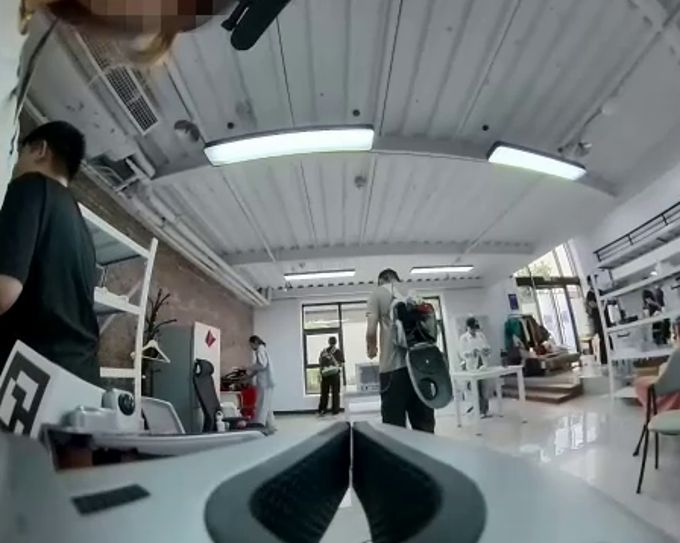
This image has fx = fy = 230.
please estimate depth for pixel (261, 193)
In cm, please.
approximately 256 centimeters
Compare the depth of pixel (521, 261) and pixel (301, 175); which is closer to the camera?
pixel (301, 175)
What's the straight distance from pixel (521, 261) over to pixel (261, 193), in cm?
approximately 497 centimeters
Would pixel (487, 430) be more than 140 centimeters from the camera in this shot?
yes
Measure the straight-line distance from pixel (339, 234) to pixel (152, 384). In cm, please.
approximately 306 centimeters
